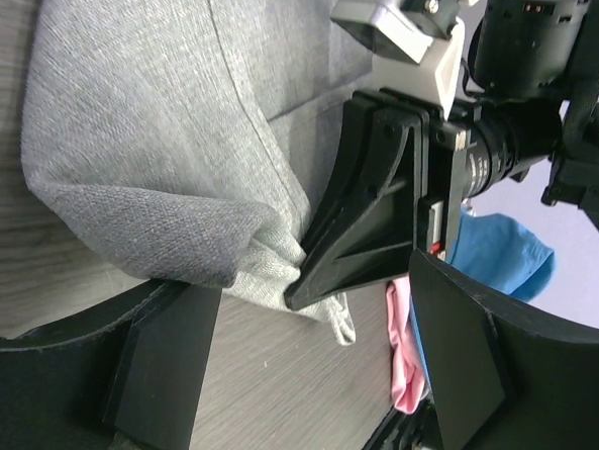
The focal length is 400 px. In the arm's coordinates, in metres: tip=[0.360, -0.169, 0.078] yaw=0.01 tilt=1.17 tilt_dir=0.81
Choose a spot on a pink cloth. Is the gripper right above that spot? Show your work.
Pink cloth: at (407, 388)
Spot straight below the gripper: (193, 237)
Offset right in the picture ≈ 0.312 m
Offset up in the picture ≈ -0.251 m
Picture right, in the arm's axes = (cos(yaw), sin(yaw)) = (cos(0.01), sin(0.01)) = (1.000, 0.010)
Picture up, in the arm's axes = (-sin(yaw), cos(yaw)) = (-0.010, 1.000)
Move = offset right × picture right + offset up × picture up = 0.312 × (1.000, 0.010) + (-0.251) × (-0.010, 1.000) = (0.315, -0.248) m
Target = tip + move = (0.360, -0.169) + (0.315, -0.248) = (0.675, -0.417) m
Length of the move = √(0.315² + (-0.248)²) = 0.401 m
Lined up (within 0.02 m)? 0.401 ≥ 0.02, so no
